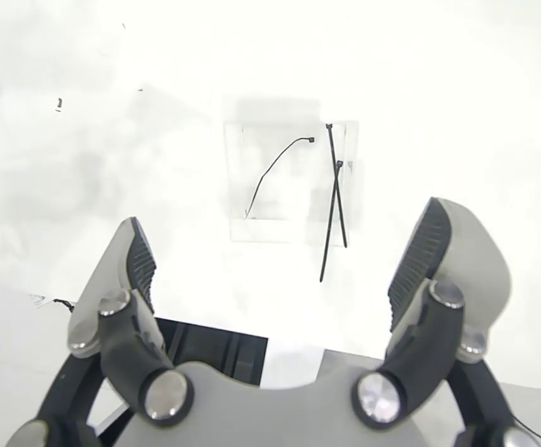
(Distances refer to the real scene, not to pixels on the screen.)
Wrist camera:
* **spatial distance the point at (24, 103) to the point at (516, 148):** 41 centimetres
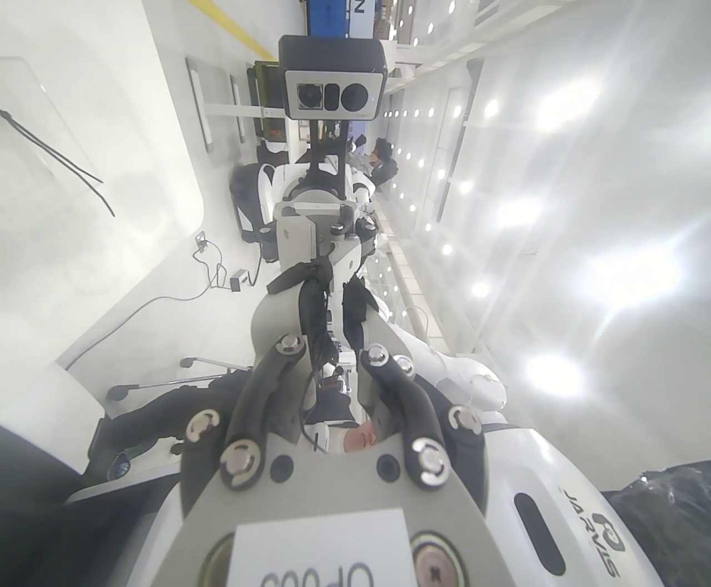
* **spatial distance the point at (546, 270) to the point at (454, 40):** 457 centimetres
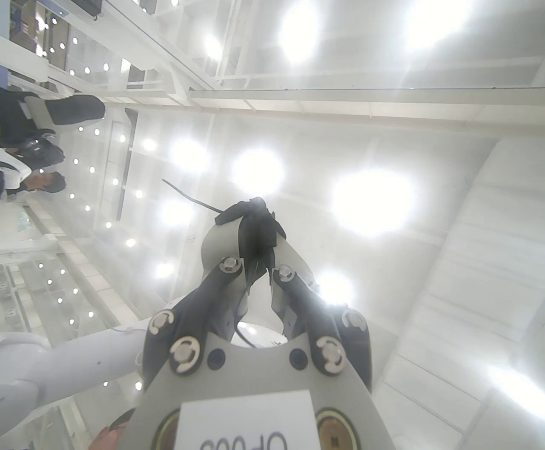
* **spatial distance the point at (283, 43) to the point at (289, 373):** 584 centimetres
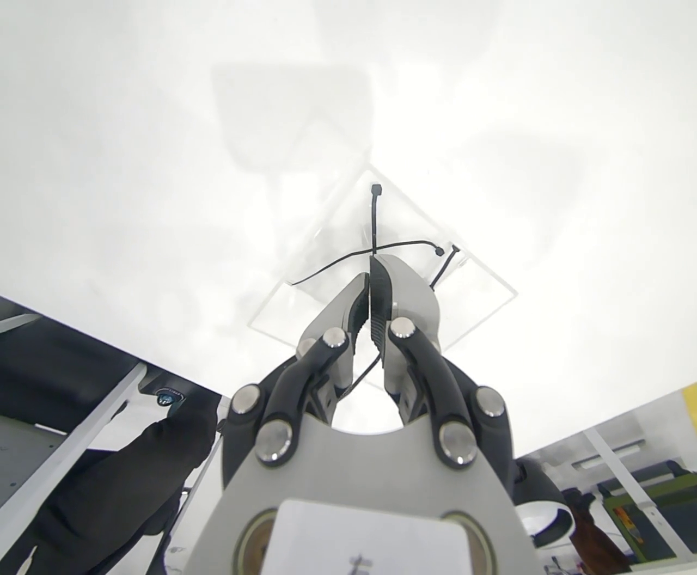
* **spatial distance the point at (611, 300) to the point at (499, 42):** 18 centimetres
